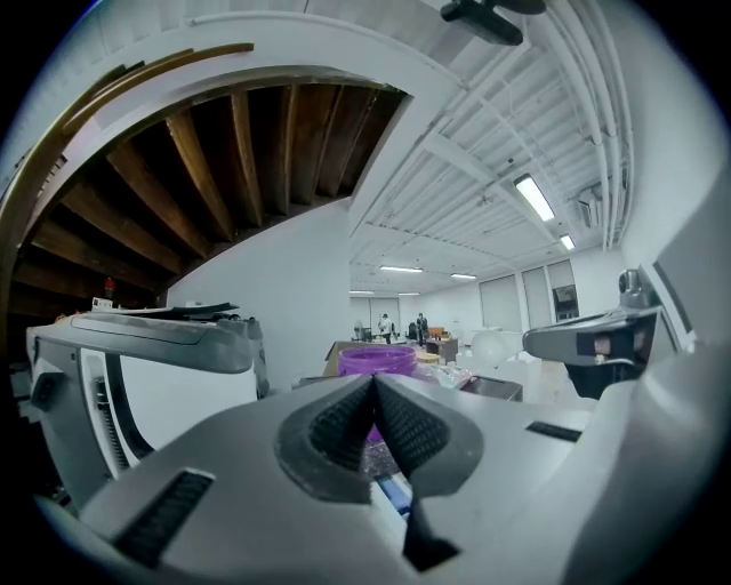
viewer distance to the spot at pixel 249,205	104.4 cm
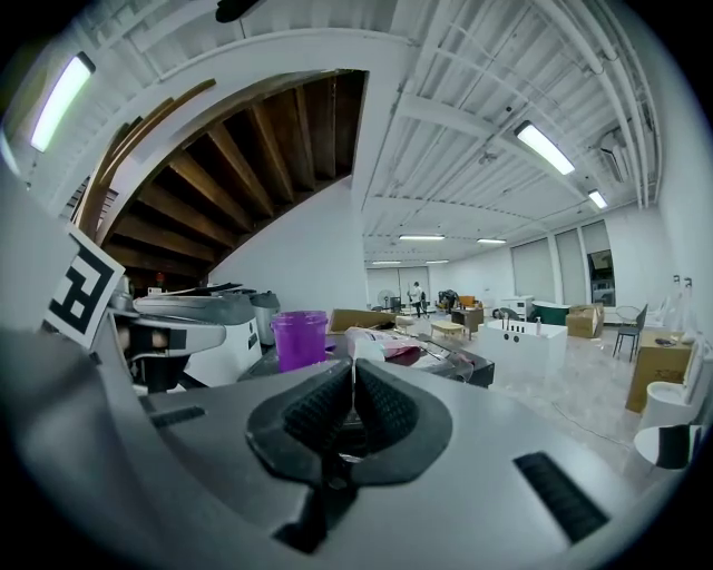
viewer distance to the spot at pixel 303,272	177.3 cm
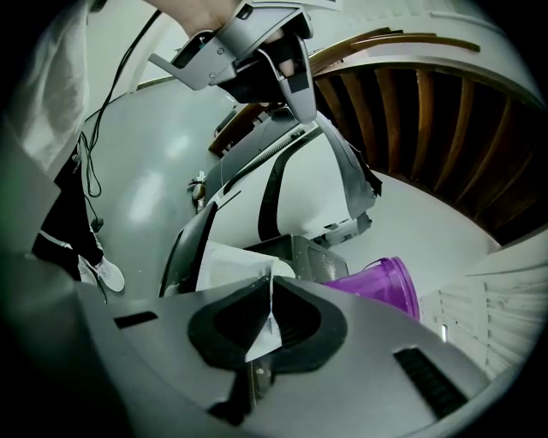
viewer distance to the spot at pixel 305,233	55.2 cm
